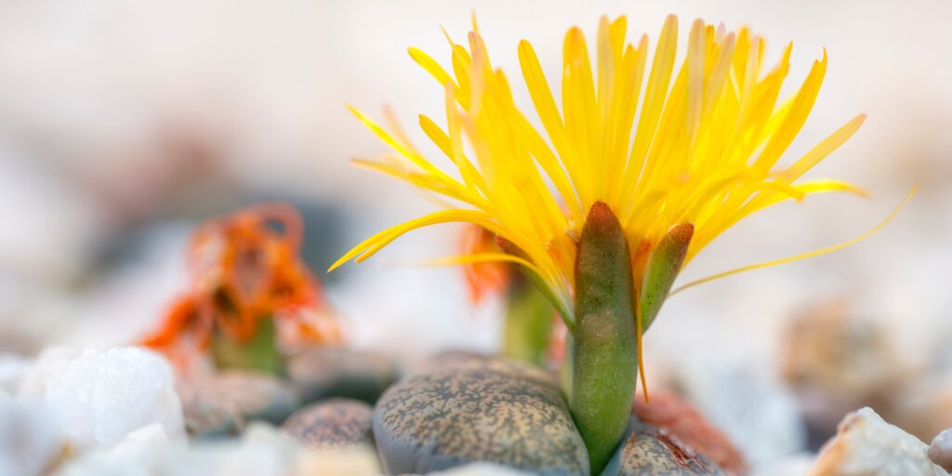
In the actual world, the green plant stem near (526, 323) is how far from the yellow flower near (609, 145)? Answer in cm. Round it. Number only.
3
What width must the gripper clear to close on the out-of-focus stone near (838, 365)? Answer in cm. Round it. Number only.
1
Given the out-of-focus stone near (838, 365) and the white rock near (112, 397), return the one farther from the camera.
out-of-focus stone
